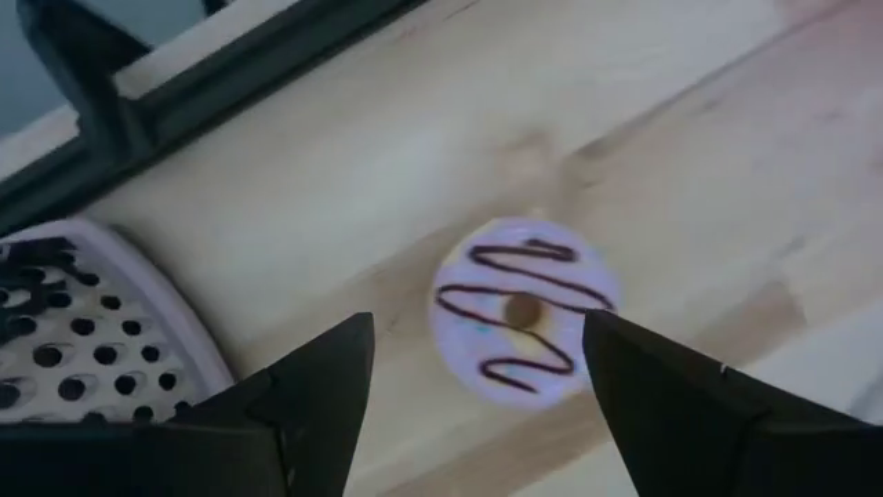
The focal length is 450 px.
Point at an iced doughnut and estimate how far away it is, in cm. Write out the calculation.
Pixel: (523, 322)
Edge pixels: (488, 396), (552, 222)
Apparent size = √((552 − 488)² + (396 − 222)²) = 185 px
Actual size ≈ 7.8 cm
Depth = focal length × actual size ÷ apparent size = 450 × 7.8 ÷ 185 = 19.0 cm
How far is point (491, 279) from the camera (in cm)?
18.4
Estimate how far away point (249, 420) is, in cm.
5.7
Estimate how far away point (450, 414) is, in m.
0.217
